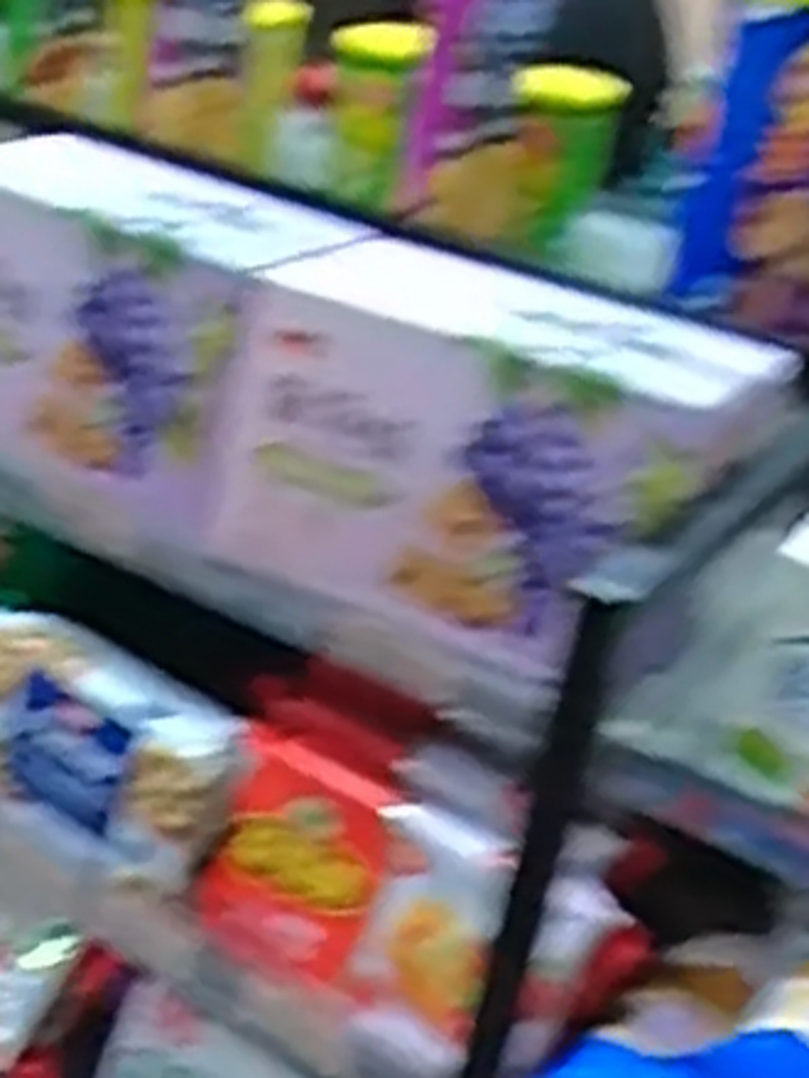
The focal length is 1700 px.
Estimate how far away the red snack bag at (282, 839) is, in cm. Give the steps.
Endpoints: (333, 759), (259, 962)
Real size ≈ 10.0 cm
Size in pixels = √((333 − 259)² + (962 − 759)²) = 216 px
Distance = focal length × real size ÷ size in pixels = 1700 × 10.0 ÷ 216 = 78.7 cm
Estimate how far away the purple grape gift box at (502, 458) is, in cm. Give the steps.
Endpoints: (252, 291), (760, 440)
Real size ≈ 23.8 cm
Size in pixels = √((760 − 252)² + (440 − 291)²) = 529 px
Distance = focal length × real size ÷ size in pixels = 1700 × 23.8 ÷ 529 = 76.5 cm
